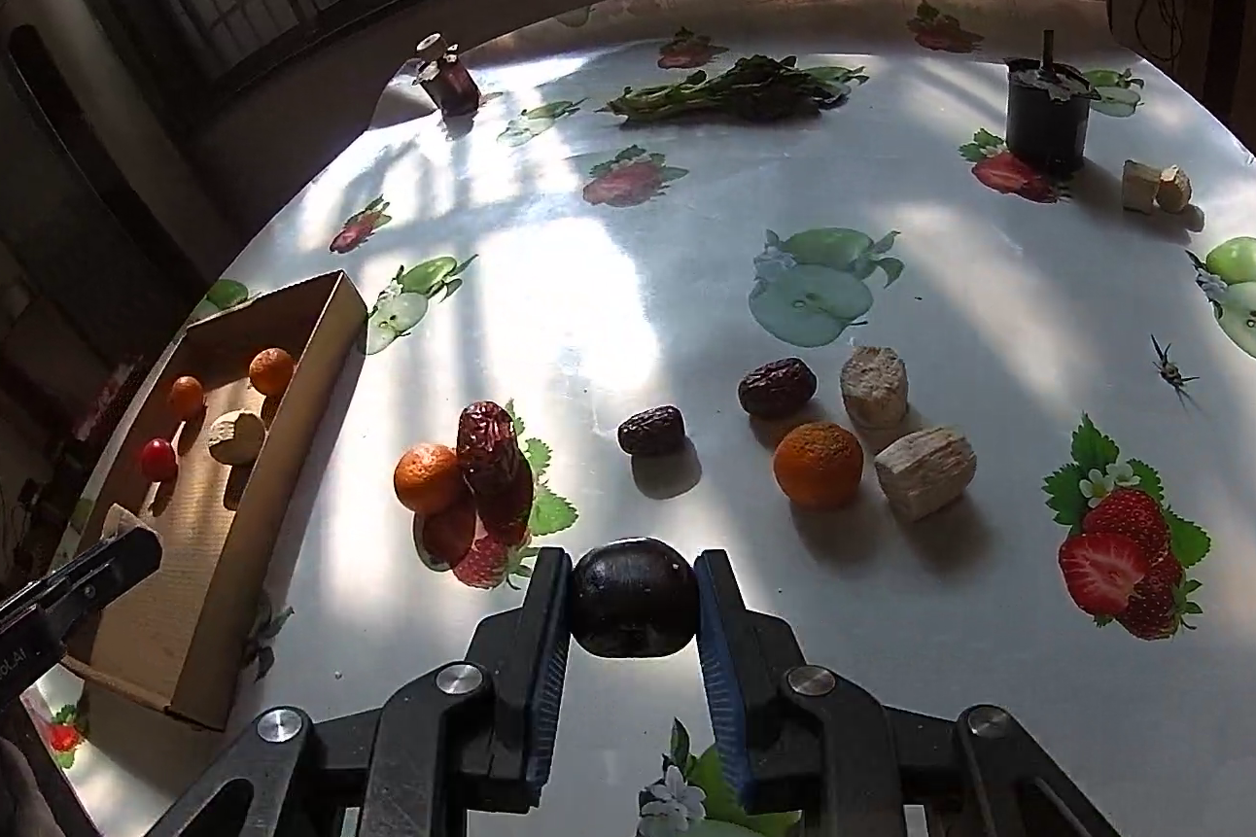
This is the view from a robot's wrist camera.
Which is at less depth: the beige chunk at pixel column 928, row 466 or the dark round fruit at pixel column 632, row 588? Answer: dark round fruit
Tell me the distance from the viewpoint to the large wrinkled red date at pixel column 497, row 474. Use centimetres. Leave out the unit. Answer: 24.6
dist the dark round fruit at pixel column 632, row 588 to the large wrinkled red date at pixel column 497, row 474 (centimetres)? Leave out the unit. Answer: 15.1
